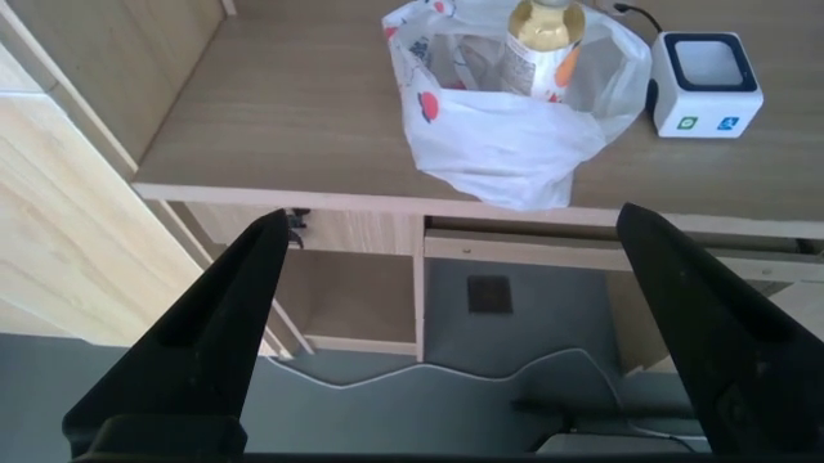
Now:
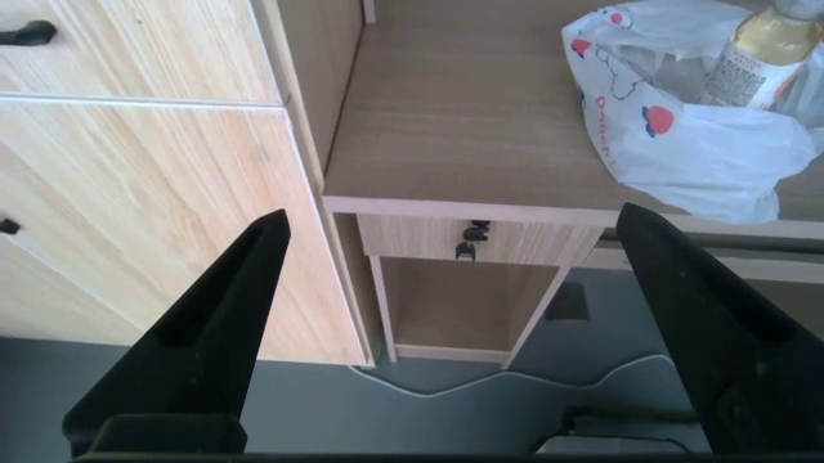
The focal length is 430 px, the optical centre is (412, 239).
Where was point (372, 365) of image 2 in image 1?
[289, 357]
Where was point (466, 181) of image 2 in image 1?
[273, 169]
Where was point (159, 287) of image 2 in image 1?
[37, 276]
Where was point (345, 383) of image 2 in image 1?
[267, 375]
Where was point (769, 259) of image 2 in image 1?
[596, 247]
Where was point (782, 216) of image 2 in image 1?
[573, 203]
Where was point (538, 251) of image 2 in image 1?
[372, 239]
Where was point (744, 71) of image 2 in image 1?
[519, 57]
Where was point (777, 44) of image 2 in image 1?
[534, 30]
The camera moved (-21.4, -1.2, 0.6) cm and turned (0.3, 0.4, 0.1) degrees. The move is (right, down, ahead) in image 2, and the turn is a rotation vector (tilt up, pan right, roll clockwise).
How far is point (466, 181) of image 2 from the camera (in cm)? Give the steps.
In image 1: (273, 169)
Lens distortion: small
With the camera's turn undone = (273, 169) rotated by (-0.3, -0.4, -0.1) degrees = (270, 171)
Disparity in x = 270 - 466 = -196 px
Pixels from centre = 270 - 412 = -142 px
Depth = (focal length * move right - pixels from centre * move ahead) / disparity = (430 * (-21.4) - (-142) * 0.6) / (-196) = (-9202 - (-85.2)) / (-196) = -9116.8 / (-196) = 46.5 cm
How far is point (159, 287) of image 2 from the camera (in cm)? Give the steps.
In image 1: (37, 276)
Lens distortion: small
With the camera's turn undone = (37, 276) rotated by (-0.3, -0.4, -0.1) degrees = (32, 279)
Disparity in x = 32 - 159 = -127 px
Pixels from centre = 32 - 412 = -380 px
Depth = (focal length * move right - pixels from centre * move ahead) / disparity = (430 * (-21.4) - (-380) * 0.6) / (-127) = (-9202 - (-228)) / (-127) = -8974 / (-127) = 70.7 cm
